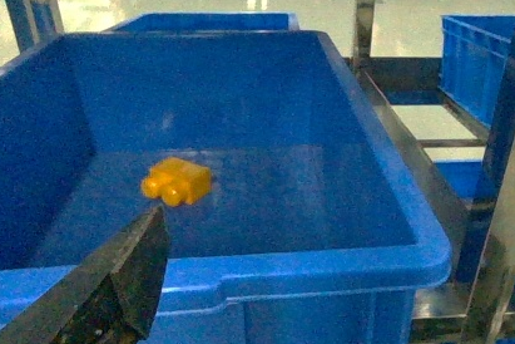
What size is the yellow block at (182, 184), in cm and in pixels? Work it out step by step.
Physical span ~ 7.2 cm
Edge pixels: (149, 171), (206, 194)
Span in pixels = sqrt((206 - 149)**2 + (194 - 171)**2) = 61 px
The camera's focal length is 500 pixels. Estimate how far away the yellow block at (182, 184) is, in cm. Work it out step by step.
Depth = focal length * physical span / span in pixels = 500 * 7.2 / 61 = 59.0 cm
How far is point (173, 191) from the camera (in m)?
0.570
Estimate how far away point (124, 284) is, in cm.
7.9
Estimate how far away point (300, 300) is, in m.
0.241
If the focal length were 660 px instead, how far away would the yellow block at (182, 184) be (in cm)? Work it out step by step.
Depth = focal length * physical span / span in pixels = 660 * 7.2 / 61 = 77.9 cm
